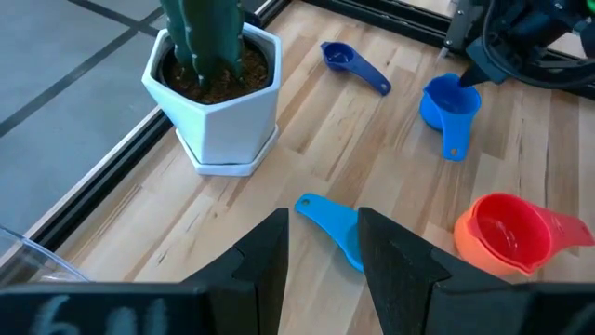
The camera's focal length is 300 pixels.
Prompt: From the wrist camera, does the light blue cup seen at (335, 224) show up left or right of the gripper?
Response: Right.

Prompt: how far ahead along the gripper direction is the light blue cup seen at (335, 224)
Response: About 7.9 inches.

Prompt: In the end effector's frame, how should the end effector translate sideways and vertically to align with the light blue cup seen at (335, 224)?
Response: Right: 1.1 inches, down: 4.6 inches.

